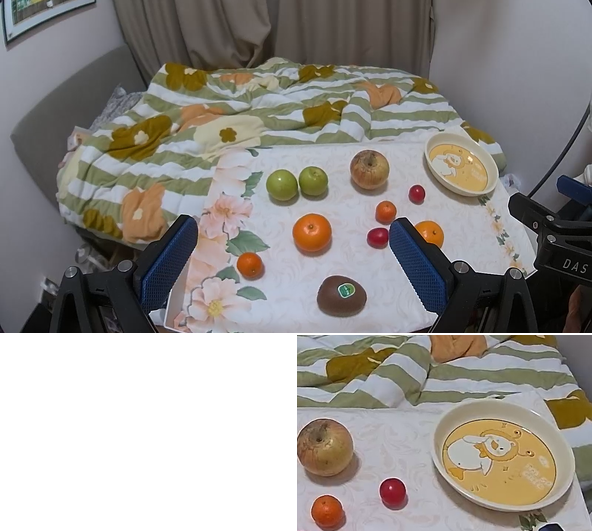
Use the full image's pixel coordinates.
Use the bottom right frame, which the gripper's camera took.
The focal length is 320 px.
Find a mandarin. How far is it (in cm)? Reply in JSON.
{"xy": [326, 511], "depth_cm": 33.8}
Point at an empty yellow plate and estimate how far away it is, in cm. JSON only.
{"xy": [503, 455], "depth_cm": 42.7}
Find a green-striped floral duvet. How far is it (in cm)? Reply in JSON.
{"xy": [313, 359], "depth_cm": 91.9}
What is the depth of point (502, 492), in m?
0.38
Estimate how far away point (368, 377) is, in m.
0.77
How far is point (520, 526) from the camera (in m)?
0.35
